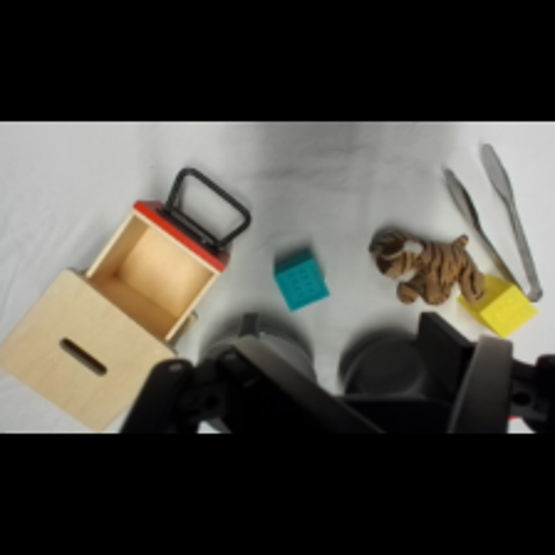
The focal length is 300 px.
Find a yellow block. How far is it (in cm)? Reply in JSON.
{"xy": [501, 308], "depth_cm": 40.1}
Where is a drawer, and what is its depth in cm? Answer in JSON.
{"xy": [152, 276], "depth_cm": 42.3}
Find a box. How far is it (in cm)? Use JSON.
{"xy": [73, 350], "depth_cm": 35.5}
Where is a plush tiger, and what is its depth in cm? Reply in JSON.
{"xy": [427, 266], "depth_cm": 38.1}
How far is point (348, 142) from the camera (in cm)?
38.3
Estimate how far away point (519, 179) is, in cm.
40.2
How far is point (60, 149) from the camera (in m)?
0.38
